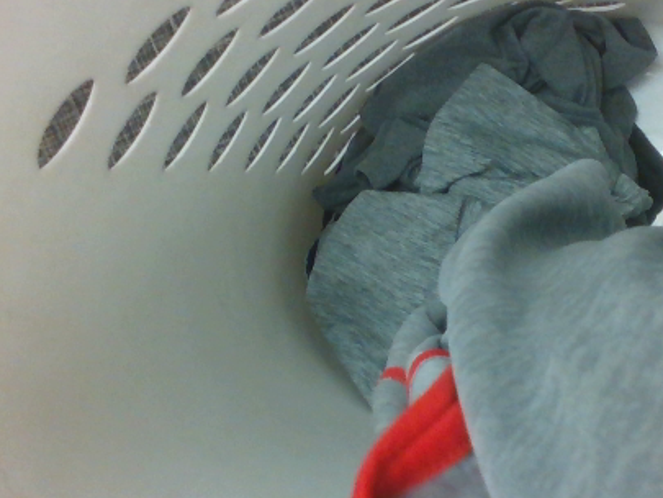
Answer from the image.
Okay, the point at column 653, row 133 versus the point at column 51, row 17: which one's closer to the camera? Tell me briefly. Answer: That's the point at column 51, row 17.
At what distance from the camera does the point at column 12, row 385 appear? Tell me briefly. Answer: The depth is 0.492 metres.
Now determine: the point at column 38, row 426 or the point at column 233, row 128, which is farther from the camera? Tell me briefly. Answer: The point at column 233, row 128 is farther.
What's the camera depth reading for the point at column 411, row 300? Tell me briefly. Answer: The camera is 0.806 metres from the point at column 411, row 300.
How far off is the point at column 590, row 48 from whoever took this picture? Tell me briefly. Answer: That's 0.824 metres.
